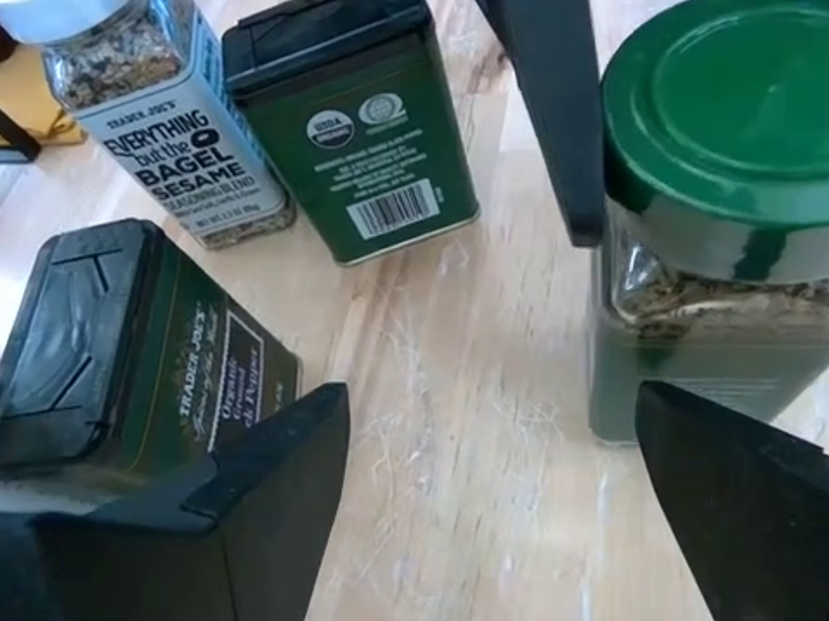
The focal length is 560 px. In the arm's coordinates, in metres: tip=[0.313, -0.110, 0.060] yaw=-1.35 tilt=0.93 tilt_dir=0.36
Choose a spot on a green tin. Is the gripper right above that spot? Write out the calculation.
Green tin: pixel (333, 66)
Where the gripper would land: (507, 496)
Error right in the picture ≈ -0.031 m
Error up in the picture ≈ 0.089 m
Picture right, in the arm's axes = (cos(yaw), sin(yaw)) = (cos(-1.35), sin(-1.35)) = (0.219, -0.976)
Picture up, in the arm's axes = (-sin(yaw), cos(yaw)) = (0.976, 0.219)
Move = error right × picture right + error up × picture up = -0.031 × (0.219, -0.976) + 0.089 × (0.976, 0.219) = (0.080, 0.050) m
New position = tip + move = (0.313, -0.110) + (0.080, 0.050) = (0.393, -0.060) m
Distance to move = √(0.080² + 0.050²) = 0.094 m
Lined up (within 0.02 m)? 0.094 ≥ 0.02, so no
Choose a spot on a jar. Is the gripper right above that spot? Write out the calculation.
Jar: pixel (789, 104)
Where the gripper would land: (507, 496)
Error right in the picture ≈ 0.047 m
Error up in the picture ≈ 0.019 m
Picture right, in the arm's axes = (cos(yaw), sin(yaw)) = (cos(-1.35), sin(-1.35)) = (0.219, -0.976)
Picture up, in the arm's axes = (-sin(yaw), cos(yaw)) = (0.976, 0.219)
Move = error right × picture right + error up × picture up = 0.047 × (0.219, -0.976) + 0.019 × (0.976, 0.219) = (0.029, -0.042) m
New position = tip + move = (0.313, -0.110) + (0.029, -0.042) = (0.342, -0.152) m
Distance to move = √(0.029² + (-0.042)²) = 0.051 m
Lined up (within 0.02 m)? 0.051 ≥ 0.02, so no
